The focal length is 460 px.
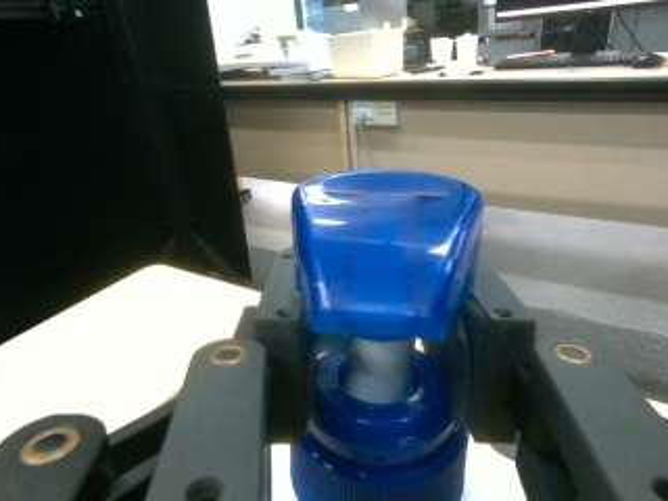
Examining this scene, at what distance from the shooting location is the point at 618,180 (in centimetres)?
128.0

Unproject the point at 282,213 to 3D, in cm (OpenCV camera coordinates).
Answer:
(-26.8, -19.1, 238.0)

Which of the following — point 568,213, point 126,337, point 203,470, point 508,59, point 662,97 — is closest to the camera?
point 203,470

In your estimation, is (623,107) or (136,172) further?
(136,172)

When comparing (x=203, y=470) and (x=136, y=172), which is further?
(x=136, y=172)

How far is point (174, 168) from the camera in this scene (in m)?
1.460

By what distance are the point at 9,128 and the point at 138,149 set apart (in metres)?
0.364

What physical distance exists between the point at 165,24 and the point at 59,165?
494mm

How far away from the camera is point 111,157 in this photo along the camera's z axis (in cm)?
136.6

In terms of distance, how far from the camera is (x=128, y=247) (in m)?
1.478

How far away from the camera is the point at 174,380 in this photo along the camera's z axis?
447mm

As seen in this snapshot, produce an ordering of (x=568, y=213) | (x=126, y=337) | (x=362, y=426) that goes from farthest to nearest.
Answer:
(x=568, y=213), (x=126, y=337), (x=362, y=426)

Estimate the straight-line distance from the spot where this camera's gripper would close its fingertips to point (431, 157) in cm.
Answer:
148.9

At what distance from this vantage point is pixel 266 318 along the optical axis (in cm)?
7.6

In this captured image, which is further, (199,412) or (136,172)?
(136,172)

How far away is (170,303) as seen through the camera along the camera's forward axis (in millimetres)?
578

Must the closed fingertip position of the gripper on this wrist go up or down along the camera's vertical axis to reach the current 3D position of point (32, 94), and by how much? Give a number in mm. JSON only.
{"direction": "up", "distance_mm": 409}

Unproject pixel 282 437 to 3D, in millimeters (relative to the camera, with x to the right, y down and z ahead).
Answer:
(-9, 33, 80)

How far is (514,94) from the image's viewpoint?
2.944 feet

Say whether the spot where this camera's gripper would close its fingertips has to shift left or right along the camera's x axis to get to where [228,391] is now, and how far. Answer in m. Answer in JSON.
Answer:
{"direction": "left", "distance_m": 0.023}

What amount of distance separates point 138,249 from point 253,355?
1.572 meters

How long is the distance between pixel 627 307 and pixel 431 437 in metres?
1.705

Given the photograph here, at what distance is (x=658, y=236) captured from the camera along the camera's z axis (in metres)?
1.872

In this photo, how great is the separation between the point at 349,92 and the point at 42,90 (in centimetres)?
80.7

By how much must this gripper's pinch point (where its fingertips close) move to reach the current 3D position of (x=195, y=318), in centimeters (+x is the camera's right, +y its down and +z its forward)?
(-17.4, 7.5, 42.8)

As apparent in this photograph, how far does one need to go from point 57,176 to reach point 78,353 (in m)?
0.947

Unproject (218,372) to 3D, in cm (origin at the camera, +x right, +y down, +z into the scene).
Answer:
(-1.7, 1.8, 6.7)
